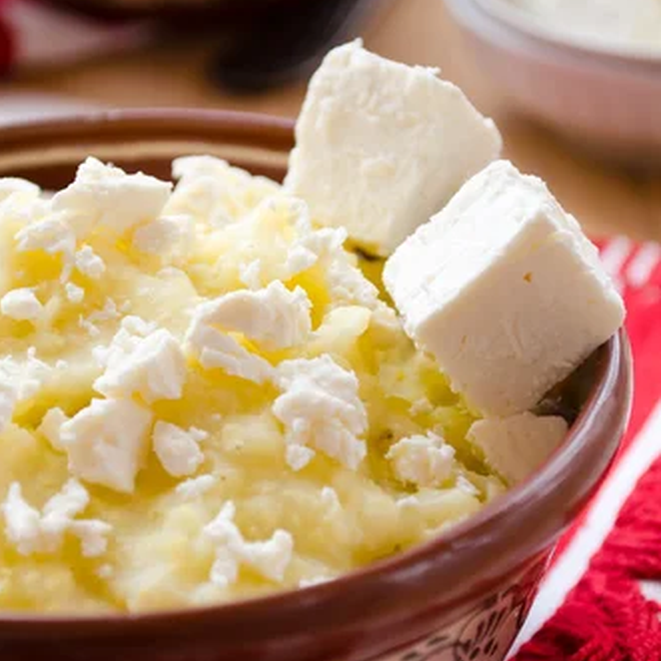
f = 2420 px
A grasp on the white cheese cube at [504, 290] requires a jaw opening of about 0.033 m.
